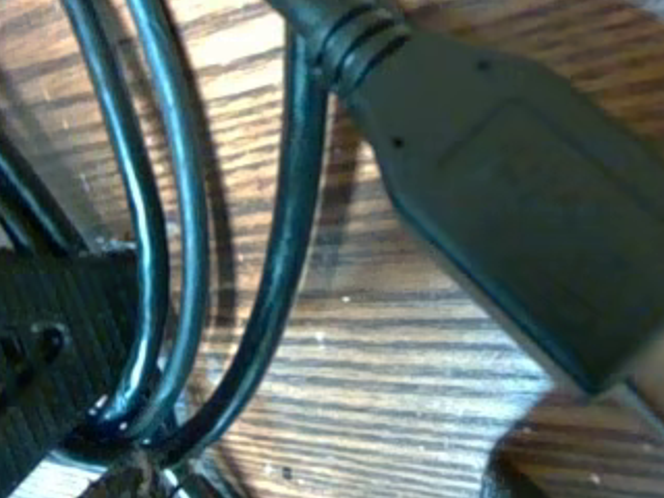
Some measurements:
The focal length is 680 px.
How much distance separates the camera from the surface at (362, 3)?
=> 6.7 cm
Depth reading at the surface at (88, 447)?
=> 11.6 cm
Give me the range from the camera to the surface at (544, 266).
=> 5.8 cm
